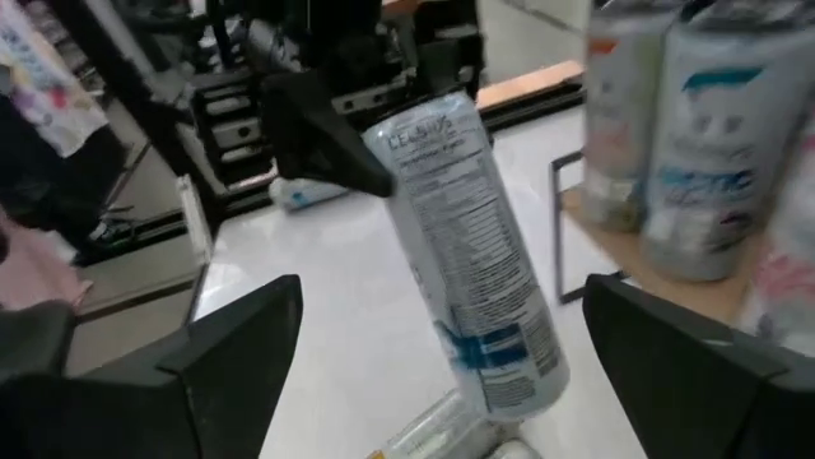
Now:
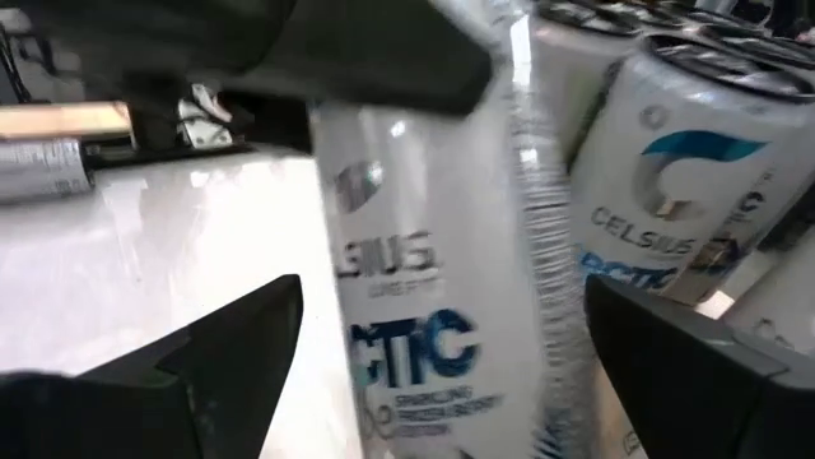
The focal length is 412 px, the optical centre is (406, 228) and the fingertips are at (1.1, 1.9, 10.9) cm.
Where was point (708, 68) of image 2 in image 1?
[719, 21]
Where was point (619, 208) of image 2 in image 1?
[679, 132]
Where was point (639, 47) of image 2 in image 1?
[675, 19]
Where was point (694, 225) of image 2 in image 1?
[742, 135]
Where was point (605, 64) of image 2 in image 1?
[659, 36]
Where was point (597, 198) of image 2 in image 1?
[667, 127]
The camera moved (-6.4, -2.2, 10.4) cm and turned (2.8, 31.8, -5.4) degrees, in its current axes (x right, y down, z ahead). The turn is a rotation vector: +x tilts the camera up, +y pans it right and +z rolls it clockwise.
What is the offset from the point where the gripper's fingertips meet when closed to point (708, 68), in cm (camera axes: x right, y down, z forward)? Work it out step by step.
Same point in image 1: (719, 21)
Lens distortion: small
With the camera's turn undone = (719, 21) rotated by (-2.8, -31.8, 5.4) degrees = (455, 99)
Parallax in x = 455 - 708 = -253 px
Pixels from centre = 455 - 406 = 49 px
Depth = (focal length * move right - pixels from centre * move ahead) / parallax = (412 * (-6.4) - 49 * 10.4) / (-253) = (-2636.8 - 509.6) / (-253) = -3146.4 / (-253) = 12.4 cm
Right of the camera = (x - centre x) * depth / focal length = (708 - 406) * 12.4 / 412 = 9.1 cm
Down from the camera = (y - centre y) * depth / focal length = (68 - 228) * 12.4 / 412 = -4.8 cm
From the fingertips = (right, down, depth) - fingertips = (9.1, -4.8, 12.4) - (1.1, 1.9, 10.9) = (8.0, -6.7, 1.5) cm
Between the fingers? no
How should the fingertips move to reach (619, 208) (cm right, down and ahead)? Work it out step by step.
Same point in image 1: (679, 132)
Lens distortion: small
With the camera's turn undone = (679, 132) rotated by (-2.8, -31.8, 5.4) degrees = (423, 179)
Parallax in x = 423 - 619 = -196 px
Pixels from centre = 423 - 406 = 17 px
Depth = (focal length * move right - pixels from centre * move ahead) / parallax = (412 * (-6.4) - 17 * 10.4) / (-196) = (-2636.8 - 176.8) / (-196) = -2813.6 / (-196) = 14.4 cm
Right of the camera = (x - centre x) * depth / focal length = (619 - 406) * 14.4 / 412 = 7.4 cm
Down from the camera = (y - centre y) * depth / focal length = (208 - 228) * 14.4 / 412 = -0.7 cm
From the fingertips = (right, down, depth) - fingertips = (7.4, -0.7, 14.4) - (1.1, 1.9, 10.9) = (6.3, -2.6, 3.5) cm
Between the fingers? no
